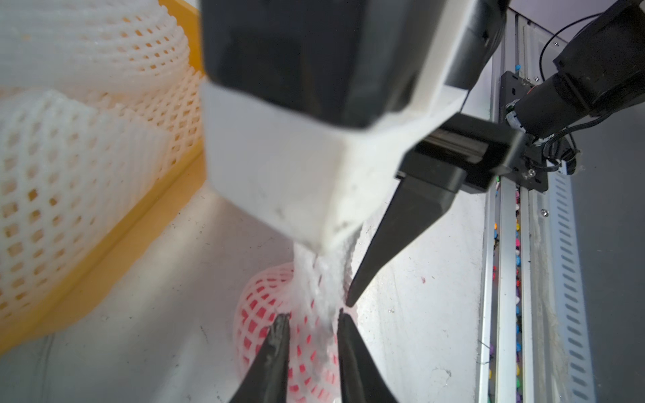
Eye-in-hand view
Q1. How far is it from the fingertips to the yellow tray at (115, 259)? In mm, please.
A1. 126 mm

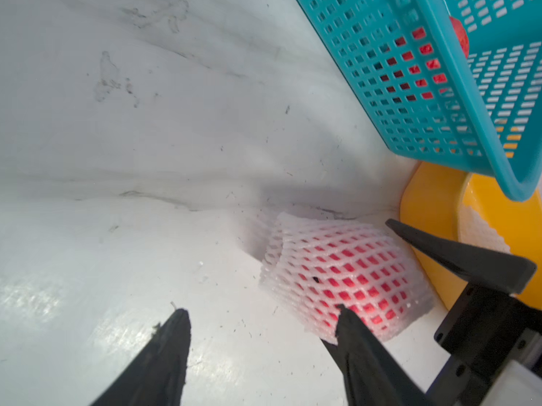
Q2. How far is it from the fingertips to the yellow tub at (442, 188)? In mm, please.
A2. 221 mm

